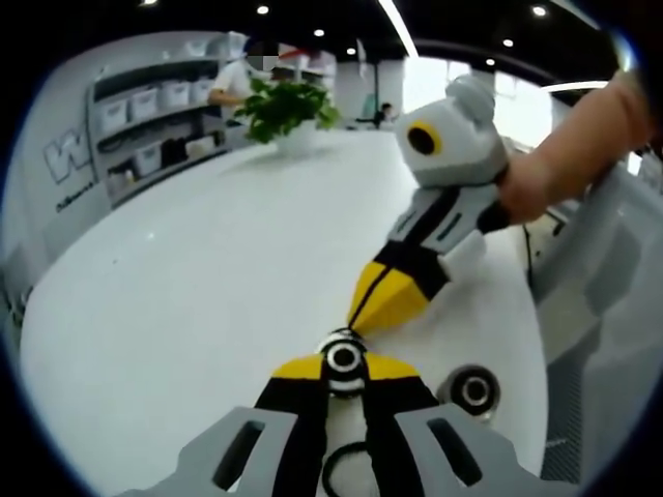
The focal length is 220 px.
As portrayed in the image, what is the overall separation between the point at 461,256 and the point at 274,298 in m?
0.153

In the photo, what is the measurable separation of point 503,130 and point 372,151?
186.86 inches

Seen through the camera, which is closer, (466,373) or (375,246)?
(466,373)

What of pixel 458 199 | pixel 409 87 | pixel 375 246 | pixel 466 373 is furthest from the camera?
pixel 409 87

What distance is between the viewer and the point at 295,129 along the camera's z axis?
0.619 m

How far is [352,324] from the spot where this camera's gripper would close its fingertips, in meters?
0.027

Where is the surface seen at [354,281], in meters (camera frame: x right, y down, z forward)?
(0.015, 0.025, 0.202)

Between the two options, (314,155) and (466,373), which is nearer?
(466,373)

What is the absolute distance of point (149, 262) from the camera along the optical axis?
23.6 cm

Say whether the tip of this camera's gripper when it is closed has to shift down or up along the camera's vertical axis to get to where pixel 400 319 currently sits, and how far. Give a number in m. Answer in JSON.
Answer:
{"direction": "up", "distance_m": 0.019}

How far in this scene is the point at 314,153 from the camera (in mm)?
707

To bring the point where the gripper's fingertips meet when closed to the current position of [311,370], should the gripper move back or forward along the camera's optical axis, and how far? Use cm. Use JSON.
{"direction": "back", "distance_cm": 2.5}

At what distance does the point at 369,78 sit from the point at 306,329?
15.787ft

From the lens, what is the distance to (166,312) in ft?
0.551

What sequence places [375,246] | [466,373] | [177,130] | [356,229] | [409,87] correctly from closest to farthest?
[466,373] < [375,246] < [356,229] < [177,130] < [409,87]

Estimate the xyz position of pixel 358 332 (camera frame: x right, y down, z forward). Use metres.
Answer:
(0.012, 0.049, 0.131)

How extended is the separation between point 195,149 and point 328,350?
241.9cm

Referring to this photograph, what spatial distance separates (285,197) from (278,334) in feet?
0.926

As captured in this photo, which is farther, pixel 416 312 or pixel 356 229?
pixel 356 229

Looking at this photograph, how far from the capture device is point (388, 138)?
107.1 centimetres

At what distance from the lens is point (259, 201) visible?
37.1cm

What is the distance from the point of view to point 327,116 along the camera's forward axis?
60.8 cm

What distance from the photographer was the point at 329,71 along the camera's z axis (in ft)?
10.298

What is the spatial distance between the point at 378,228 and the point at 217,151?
7.807ft

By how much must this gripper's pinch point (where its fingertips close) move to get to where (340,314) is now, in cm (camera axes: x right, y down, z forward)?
(-0.2, -1.0, 5.7)

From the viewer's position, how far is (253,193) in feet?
1.356

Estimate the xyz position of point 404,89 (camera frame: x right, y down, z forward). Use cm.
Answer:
(136.1, -341.7, 349.5)
